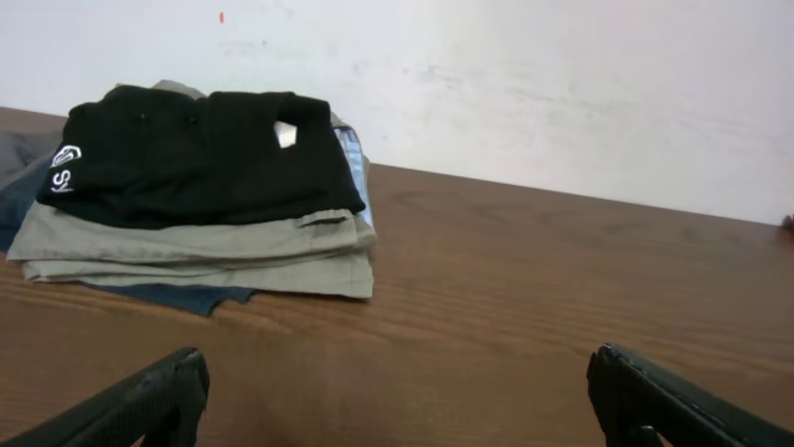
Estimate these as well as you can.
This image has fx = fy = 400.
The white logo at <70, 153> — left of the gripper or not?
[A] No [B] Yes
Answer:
B
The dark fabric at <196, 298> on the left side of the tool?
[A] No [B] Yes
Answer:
B
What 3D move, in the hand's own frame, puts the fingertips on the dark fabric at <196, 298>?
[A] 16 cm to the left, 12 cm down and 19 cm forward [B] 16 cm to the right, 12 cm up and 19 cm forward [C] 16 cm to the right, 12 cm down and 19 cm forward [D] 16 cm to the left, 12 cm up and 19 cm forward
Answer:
A
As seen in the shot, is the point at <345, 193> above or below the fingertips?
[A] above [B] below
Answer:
A
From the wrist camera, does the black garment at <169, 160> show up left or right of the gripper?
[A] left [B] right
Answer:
A
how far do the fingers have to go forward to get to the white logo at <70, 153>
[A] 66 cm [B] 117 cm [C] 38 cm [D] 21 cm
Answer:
D
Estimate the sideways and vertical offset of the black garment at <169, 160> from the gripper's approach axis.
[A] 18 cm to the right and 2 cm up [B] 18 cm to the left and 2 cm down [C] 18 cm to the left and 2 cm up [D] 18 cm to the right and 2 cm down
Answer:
B
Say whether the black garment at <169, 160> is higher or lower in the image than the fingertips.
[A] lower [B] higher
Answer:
B
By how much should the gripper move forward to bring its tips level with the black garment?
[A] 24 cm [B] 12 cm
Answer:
A
